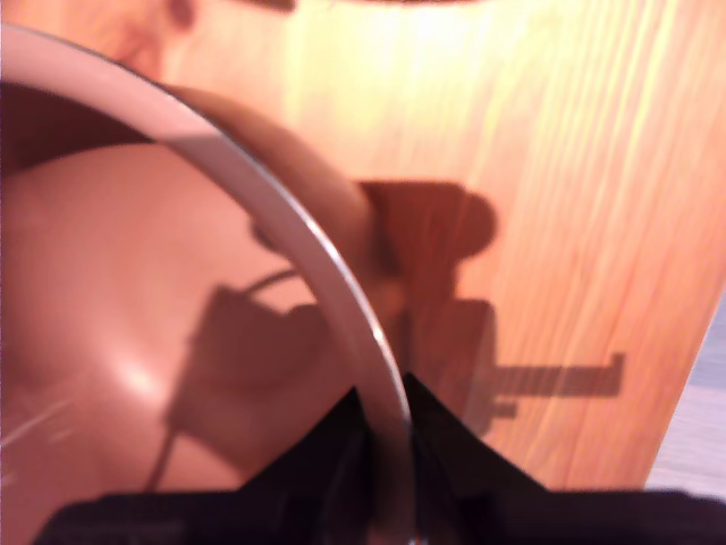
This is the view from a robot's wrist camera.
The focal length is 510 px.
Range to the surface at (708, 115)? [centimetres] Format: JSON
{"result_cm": 18.8}
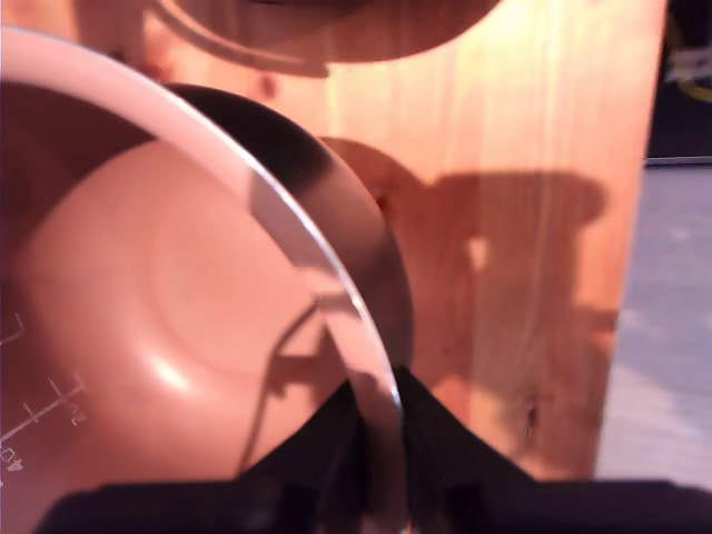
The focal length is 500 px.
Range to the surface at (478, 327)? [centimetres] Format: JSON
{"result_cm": 34.4}
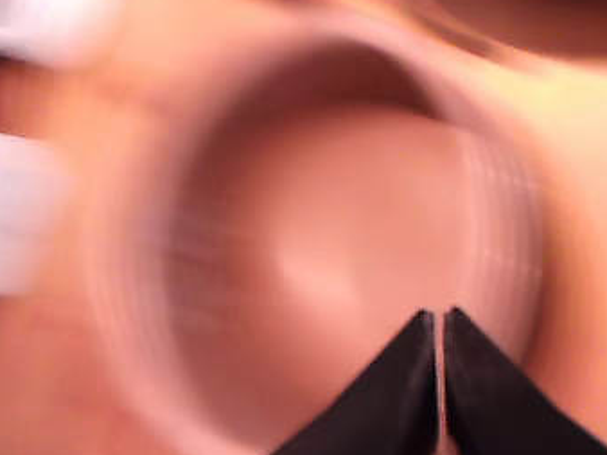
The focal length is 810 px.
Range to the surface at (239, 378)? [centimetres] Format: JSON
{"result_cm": 37.5}
